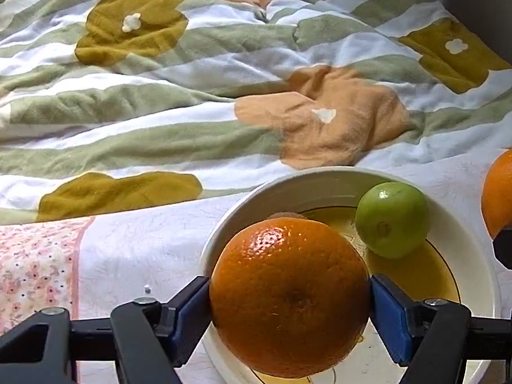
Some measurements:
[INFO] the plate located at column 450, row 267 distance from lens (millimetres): 298
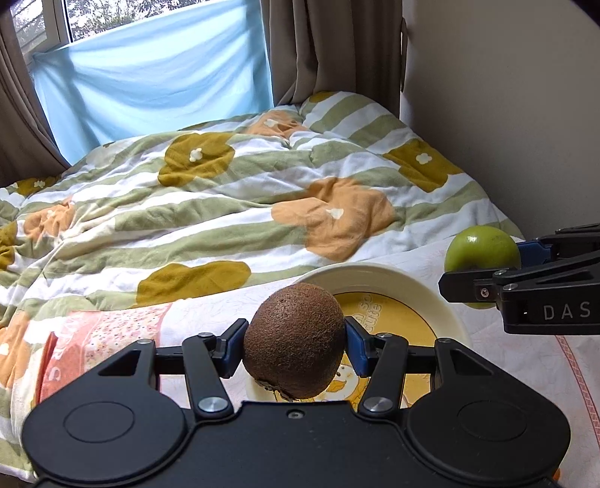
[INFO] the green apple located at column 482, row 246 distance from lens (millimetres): 138
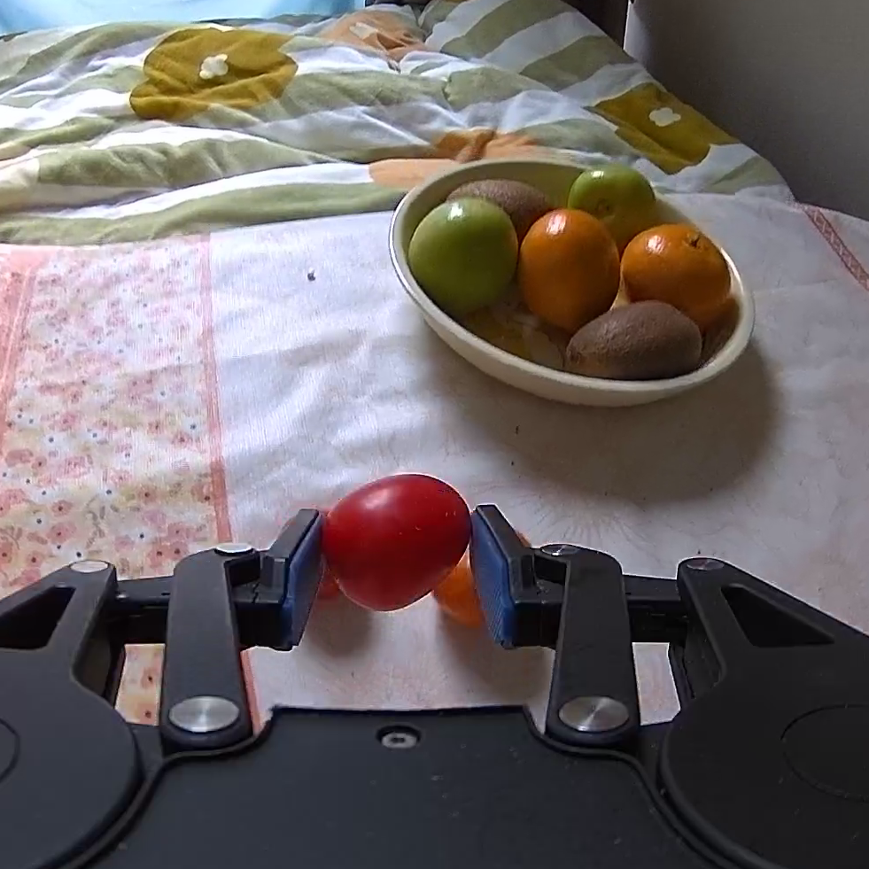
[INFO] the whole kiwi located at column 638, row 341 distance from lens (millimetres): 284
